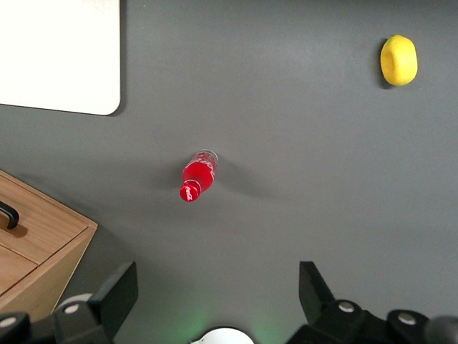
the yellow lemon length estimate: 8.8 cm
farther from lens, the cream tray or the red bottle: the cream tray
camera-to-yellow lemon distance: 47.1 cm
direct distance the yellow lemon at pixel x=398, y=60–the cream tray at pixel x=57, y=54: 62.3 cm
